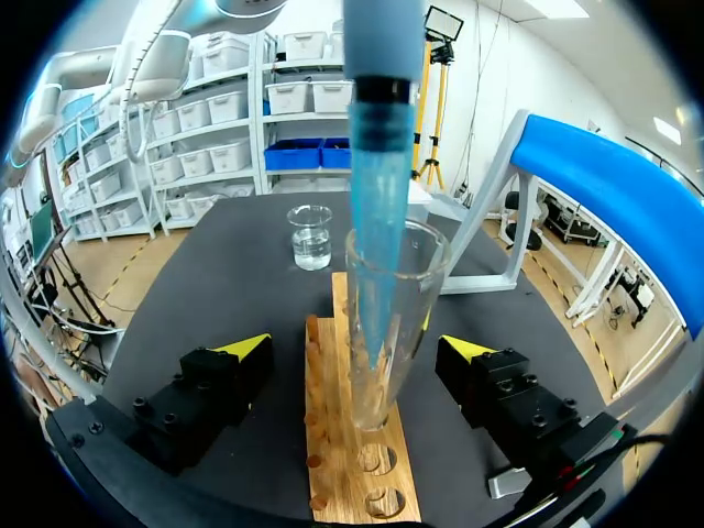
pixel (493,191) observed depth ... 23 centimetres
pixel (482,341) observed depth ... 25 centimetres
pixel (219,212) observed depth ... 51 centimetres
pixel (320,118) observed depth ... 140 centimetres
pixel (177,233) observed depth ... 183 centimetres
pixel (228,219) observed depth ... 48 centimetres
